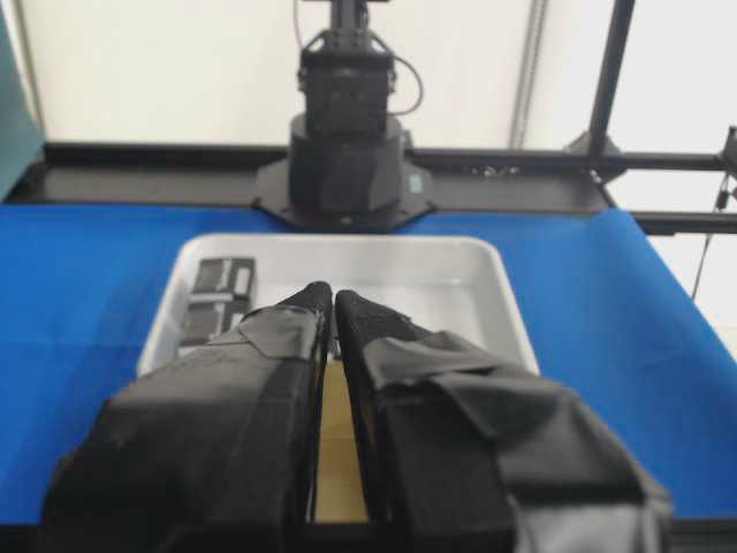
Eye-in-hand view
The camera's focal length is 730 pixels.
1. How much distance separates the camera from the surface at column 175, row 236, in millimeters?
739 mm.
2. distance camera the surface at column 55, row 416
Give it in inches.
20.4 in.
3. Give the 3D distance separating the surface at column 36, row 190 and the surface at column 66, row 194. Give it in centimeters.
3.7 cm.
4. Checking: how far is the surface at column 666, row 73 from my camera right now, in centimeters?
128.1 cm.
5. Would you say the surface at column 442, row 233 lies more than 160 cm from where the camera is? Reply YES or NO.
NO.
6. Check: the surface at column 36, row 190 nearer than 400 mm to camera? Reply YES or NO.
NO.
